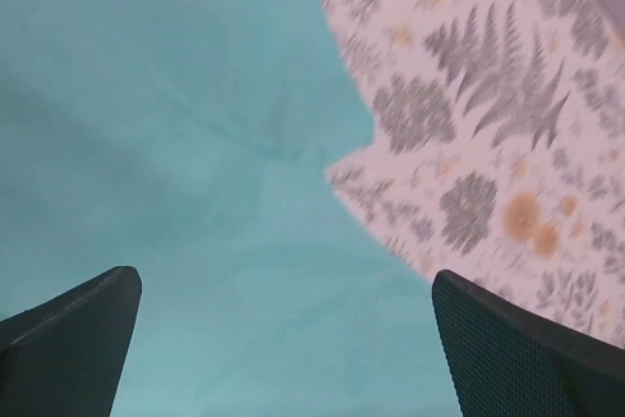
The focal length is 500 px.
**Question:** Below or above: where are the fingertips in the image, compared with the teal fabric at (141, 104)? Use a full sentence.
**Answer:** In the image, the fingertips are below the teal fabric at (141, 104).

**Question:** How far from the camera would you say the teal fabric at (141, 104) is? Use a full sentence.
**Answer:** The teal fabric sits 26.6cm from the camera.

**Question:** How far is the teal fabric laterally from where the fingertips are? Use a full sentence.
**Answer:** Taken left-right from the claw, the teal fabric is located 7.7cm left.

